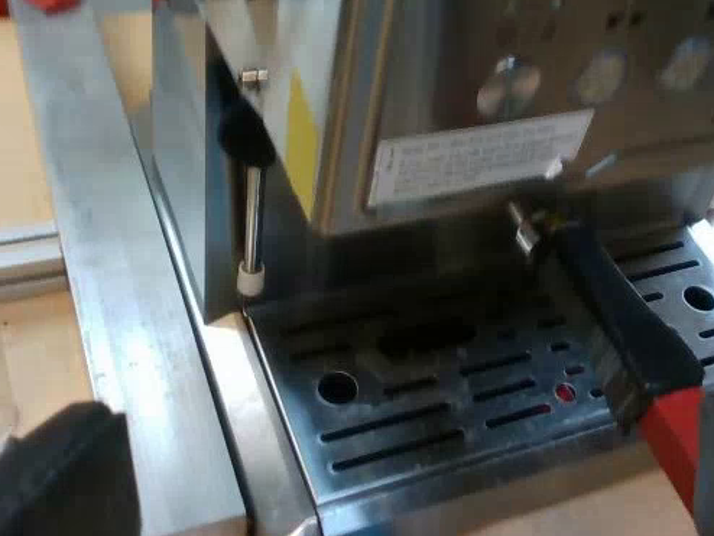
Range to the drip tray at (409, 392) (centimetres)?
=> 42.3 centimetres
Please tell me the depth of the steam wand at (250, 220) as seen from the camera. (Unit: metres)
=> 0.385 metres
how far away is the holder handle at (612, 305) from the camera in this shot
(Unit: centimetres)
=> 28.7 centimetres
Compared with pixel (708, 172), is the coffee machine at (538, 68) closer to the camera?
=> yes
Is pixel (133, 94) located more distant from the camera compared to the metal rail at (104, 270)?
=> yes
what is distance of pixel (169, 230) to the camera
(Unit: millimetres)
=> 477 millimetres
